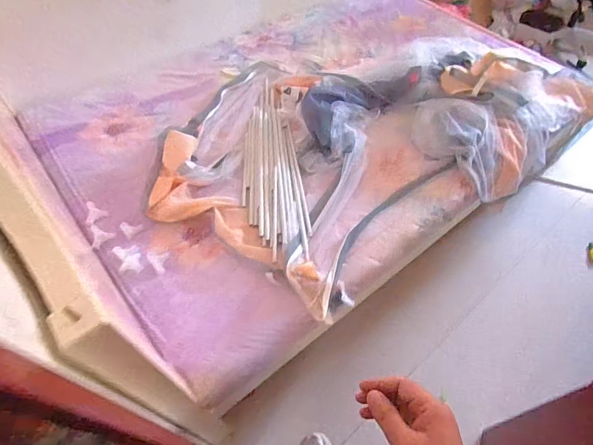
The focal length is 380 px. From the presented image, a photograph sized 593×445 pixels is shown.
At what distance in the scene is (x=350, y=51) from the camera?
1774 millimetres

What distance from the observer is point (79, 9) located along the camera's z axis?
1468 mm

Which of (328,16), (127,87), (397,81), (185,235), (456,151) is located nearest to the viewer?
(185,235)

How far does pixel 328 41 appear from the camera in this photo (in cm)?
181.8

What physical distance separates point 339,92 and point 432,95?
1.248ft

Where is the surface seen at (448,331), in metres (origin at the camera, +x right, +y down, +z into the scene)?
(0.571, 0.409, 1.373)

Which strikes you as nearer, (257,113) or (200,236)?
(200,236)

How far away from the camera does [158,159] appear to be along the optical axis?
1309mm

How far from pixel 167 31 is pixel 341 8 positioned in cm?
93.7

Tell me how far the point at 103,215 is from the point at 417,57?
1.28 metres

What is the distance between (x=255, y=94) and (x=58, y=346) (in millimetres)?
1247

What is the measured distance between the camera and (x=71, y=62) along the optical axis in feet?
4.95

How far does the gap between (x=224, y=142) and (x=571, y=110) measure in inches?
56.17

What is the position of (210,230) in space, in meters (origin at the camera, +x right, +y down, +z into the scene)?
(-0.249, 0.023, 1.146)

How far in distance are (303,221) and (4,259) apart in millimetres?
736

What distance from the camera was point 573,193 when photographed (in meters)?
1.94

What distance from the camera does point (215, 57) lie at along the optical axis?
170.4cm

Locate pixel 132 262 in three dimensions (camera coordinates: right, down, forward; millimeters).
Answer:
(-442, 109, 1086)

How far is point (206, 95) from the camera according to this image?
1542 millimetres

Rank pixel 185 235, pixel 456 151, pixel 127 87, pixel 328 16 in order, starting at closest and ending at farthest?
pixel 185 235, pixel 456 151, pixel 127 87, pixel 328 16

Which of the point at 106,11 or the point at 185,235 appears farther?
the point at 106,11

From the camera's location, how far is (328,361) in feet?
4.48

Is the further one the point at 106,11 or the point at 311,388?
the point at 106,11
